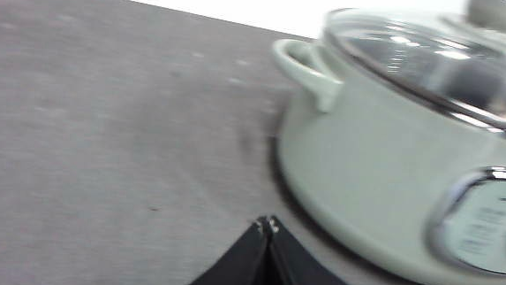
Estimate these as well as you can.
Where does the knob @ column 496, row 8 sit laterally compared with the fingertips? In centimeters, please.
right by 15.8 cm
Which side of the fingers is the side handle on, and how far over? In centimeters, please.
right by 3.4 cm
Q: lateral offset of the pot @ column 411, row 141 from the end effector's fingertips. In centimeters, please.
right by 8.6 cm
Approach-axis distance from fingertips to the pot, please. In centimeters, please.
11.1 cm
